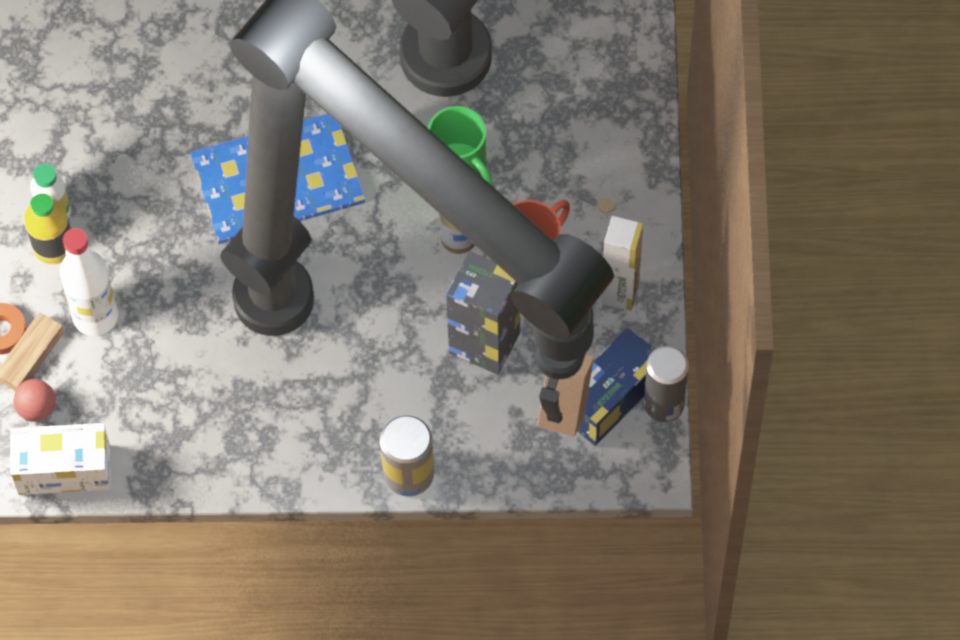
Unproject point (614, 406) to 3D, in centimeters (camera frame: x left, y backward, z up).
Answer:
(-17.3, -446.2, -11.2)

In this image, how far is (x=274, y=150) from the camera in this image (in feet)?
13.416

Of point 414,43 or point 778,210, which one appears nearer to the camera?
point 414,43

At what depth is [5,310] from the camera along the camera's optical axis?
180.67 inches

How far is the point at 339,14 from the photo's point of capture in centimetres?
479.3

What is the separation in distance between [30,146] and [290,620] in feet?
2.802

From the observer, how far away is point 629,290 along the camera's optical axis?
4542mm

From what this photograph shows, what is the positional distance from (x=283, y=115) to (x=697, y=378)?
4.598 ft

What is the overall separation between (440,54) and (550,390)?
77.3 centimetres

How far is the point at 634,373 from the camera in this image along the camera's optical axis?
14.694ft

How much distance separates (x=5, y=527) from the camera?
5175 mm

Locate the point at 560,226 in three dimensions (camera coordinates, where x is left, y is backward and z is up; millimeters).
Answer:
(-106, -4541, 123)

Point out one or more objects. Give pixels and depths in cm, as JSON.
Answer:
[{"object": "bottle", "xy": [87, 286], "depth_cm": 446.2}, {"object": "ball", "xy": [34, 400], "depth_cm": 449.6}]

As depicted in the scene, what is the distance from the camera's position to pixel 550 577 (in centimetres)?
513.1

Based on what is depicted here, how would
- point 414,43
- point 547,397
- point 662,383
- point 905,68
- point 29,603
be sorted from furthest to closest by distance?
point 905,68, point 29,603, point 414,43, point 662,383, point 547,397

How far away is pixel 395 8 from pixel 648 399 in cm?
62.3

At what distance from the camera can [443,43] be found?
15.260 feet

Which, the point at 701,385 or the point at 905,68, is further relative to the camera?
the point at 905,68
